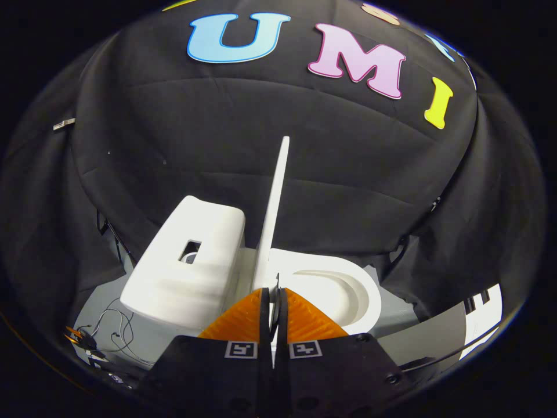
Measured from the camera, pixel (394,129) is 57.6 cm away.
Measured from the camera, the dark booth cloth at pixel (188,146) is 58.3 cm away.
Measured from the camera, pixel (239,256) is 45.5 cm away.
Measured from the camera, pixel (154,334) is 57.6 cm away.
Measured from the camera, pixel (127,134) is 50.0 cm away.
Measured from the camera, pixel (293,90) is 49.1 cm away.
